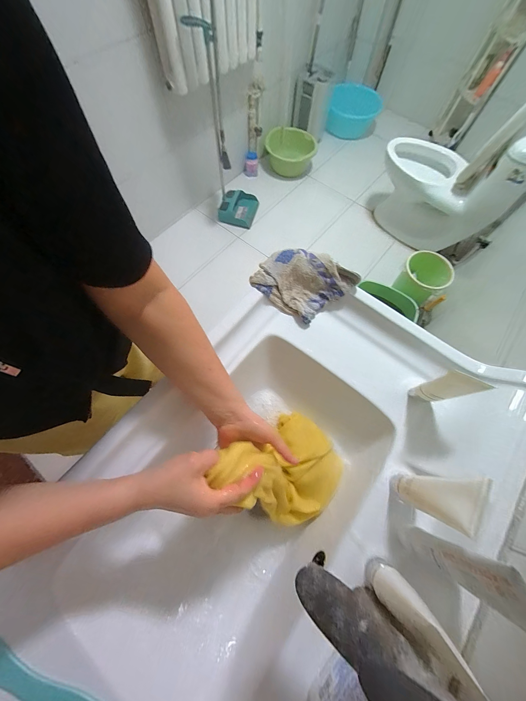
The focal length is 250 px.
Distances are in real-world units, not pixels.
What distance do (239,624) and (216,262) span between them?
185.7 cm

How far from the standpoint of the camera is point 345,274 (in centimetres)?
45.6

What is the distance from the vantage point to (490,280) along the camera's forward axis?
1152 mm

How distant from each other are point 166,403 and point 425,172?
183.7 cm

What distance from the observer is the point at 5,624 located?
303 mm

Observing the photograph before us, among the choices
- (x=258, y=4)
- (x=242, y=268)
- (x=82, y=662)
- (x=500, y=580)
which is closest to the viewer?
(x=500, y=580)

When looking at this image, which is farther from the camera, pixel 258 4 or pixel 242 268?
pixel 242 268

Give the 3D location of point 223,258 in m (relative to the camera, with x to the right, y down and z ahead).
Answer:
(-0.293, -0.678, 1.827)

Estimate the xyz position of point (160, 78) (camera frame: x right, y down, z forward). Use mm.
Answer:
(-425, -1132, 1029)

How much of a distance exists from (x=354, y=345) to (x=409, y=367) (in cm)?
10.1

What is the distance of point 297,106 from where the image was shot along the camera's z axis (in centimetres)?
176.6

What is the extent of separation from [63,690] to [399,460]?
1.683 feet

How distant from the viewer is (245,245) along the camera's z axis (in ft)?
5.56

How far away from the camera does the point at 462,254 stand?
1.41m

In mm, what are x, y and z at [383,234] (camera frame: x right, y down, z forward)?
(843, -806, 1724)

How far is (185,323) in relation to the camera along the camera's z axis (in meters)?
0.32

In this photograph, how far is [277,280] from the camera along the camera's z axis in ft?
1.52

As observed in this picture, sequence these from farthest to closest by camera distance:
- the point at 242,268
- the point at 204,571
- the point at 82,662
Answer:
the point at 242,268 > the point at 204,571 > the point at 82,662

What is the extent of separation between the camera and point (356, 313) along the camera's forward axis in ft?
1.54

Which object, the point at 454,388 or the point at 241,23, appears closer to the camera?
the point at 454,388

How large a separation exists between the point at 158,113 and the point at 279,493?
155.8cm

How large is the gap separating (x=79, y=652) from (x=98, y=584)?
0.203ft

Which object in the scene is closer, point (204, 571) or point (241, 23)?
point (204, 571)
